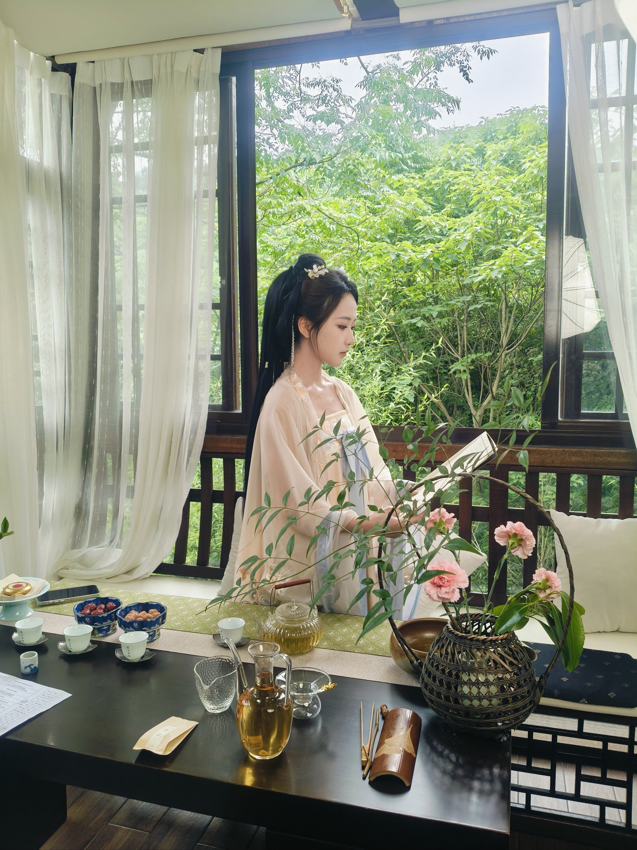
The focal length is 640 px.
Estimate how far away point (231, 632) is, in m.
1.365
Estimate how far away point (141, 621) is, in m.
1.397
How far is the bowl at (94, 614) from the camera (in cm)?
145.5
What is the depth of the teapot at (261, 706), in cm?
99.7
